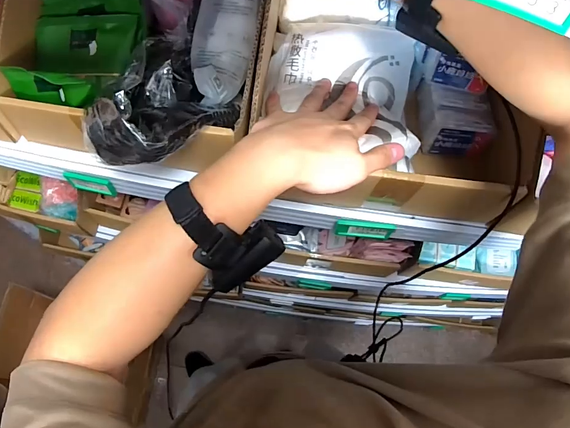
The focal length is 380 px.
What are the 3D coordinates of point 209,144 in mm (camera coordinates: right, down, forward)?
(-72, -65, 353)

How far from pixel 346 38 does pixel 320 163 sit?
0.666 feet

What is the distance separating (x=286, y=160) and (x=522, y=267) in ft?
0.645

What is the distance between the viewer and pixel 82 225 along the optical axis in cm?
67.7

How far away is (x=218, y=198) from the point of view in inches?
10.92

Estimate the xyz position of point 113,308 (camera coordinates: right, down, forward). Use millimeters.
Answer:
(-122, 72, 250)

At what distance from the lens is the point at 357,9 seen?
1.503 ft

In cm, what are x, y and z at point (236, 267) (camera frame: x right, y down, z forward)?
(-4.2, 4.7, 33.2)

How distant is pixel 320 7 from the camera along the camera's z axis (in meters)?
0.452

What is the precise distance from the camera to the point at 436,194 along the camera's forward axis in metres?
0.365

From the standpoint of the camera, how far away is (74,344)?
24.1 centimetres

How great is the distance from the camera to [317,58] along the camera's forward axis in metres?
0.415

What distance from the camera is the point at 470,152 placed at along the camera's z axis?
45.2 cm

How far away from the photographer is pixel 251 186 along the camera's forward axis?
0.279m
